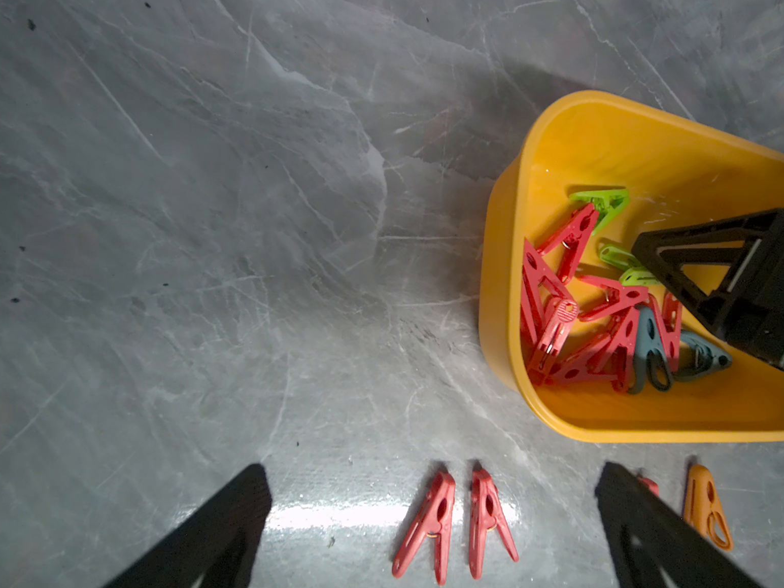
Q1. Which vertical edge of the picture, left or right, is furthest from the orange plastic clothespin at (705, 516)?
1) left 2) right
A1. 1

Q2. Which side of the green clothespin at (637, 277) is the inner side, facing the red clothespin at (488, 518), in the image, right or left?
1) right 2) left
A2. 2

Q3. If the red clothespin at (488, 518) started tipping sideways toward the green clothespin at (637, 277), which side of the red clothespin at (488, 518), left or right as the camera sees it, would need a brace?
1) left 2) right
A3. 2

